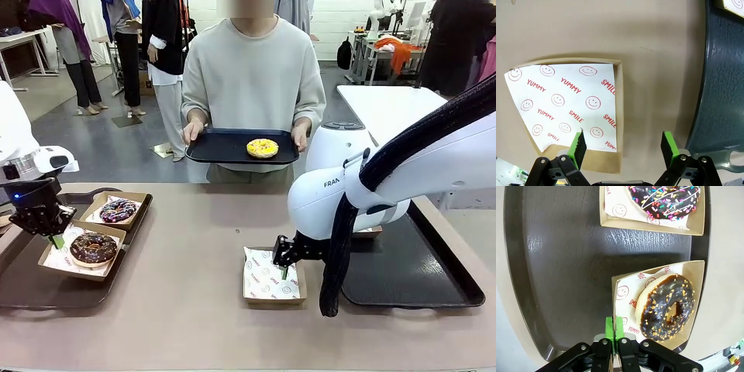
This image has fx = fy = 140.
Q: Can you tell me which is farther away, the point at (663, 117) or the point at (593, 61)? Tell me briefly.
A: Probably the point at (663, 117).
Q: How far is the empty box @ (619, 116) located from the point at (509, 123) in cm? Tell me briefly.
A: Estimated: 20.5 cm.
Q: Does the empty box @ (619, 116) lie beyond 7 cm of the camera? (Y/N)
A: Y.
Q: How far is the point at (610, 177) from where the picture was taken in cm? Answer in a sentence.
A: It's roughly 21.6 cm from the lens.
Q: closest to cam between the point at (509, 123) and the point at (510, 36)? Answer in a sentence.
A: The closer one is the point at (510, 36).
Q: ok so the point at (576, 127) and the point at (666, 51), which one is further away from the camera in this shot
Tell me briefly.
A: Probably the point at (576, 127).
